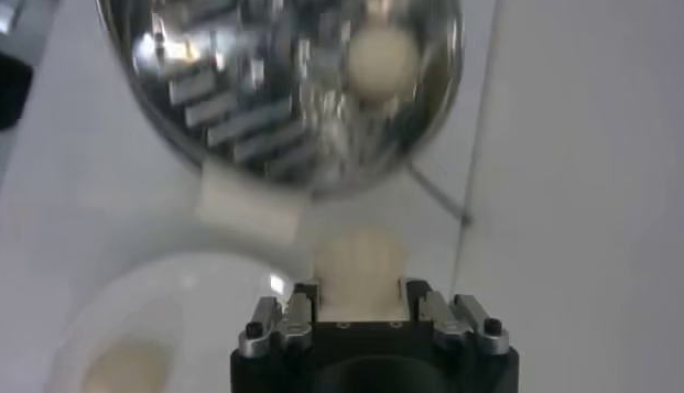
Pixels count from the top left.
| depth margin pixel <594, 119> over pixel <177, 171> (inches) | 9.3 |
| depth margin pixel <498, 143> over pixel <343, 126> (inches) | 9.6 |
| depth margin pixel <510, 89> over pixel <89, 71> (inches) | 7.7 |
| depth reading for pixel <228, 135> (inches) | 13.0 |
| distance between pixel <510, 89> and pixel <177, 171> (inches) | 21.5 |
